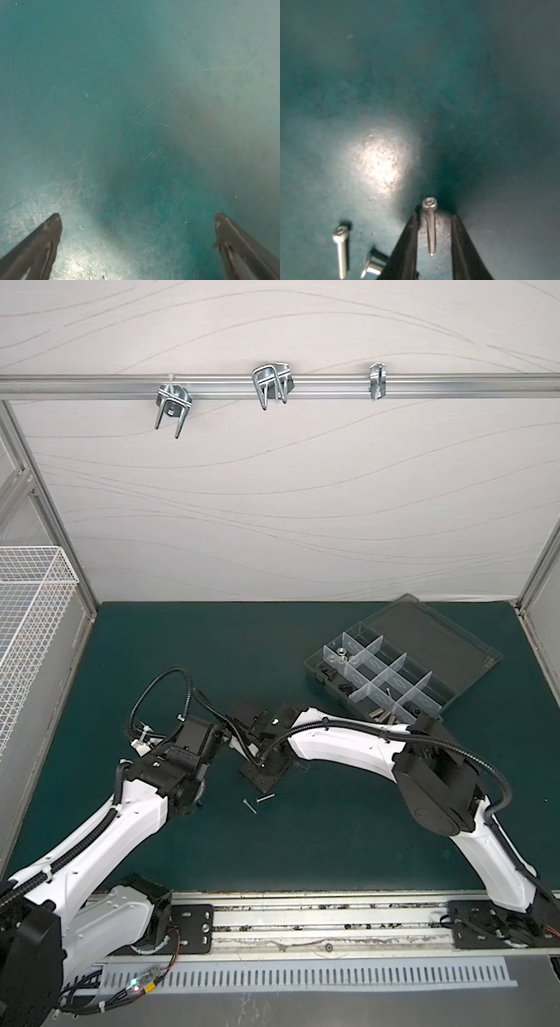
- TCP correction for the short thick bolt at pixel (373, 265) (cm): left by 3.6 / down by 2.7
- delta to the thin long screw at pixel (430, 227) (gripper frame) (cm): right by 0.1 / down by 0.3 / forward by 0.0
